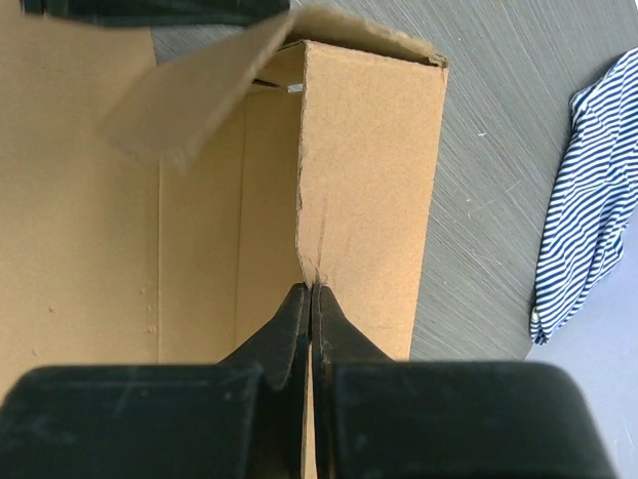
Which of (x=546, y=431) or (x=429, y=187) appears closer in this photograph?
(x=546, y=431)

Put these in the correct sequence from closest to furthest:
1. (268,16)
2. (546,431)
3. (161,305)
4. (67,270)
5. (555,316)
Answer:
1. (546,431)
2. (268,16)
3. (67,270)
4. (161,305)
5. (555,316)

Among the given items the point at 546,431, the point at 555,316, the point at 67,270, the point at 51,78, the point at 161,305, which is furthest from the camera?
the point at 555,316

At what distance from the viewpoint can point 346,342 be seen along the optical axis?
0.296ft

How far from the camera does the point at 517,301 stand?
21.99 inches

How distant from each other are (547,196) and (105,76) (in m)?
0.525

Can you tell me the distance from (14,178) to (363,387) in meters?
0.272

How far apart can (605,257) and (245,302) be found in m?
0.567

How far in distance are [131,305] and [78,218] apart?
7.0cm

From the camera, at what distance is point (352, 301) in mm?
153

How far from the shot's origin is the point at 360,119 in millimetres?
135

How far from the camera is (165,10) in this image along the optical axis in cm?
12.6

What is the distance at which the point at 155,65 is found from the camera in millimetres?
254

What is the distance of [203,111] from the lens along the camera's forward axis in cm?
15.3

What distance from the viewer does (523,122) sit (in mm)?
472

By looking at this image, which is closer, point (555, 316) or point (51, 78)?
point (51, 78)

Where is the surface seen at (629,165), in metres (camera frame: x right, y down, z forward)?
(0.465, -0.111, 0.603)

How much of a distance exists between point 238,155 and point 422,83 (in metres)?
0.175

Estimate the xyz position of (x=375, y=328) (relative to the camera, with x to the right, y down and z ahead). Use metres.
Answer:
(0.023, 0.036, 0.162)

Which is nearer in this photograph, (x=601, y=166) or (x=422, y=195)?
(x=422, y=195)

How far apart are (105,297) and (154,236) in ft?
0.174

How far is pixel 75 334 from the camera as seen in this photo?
26.7cm

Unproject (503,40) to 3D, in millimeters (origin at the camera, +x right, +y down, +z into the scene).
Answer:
(193, -208, 421)
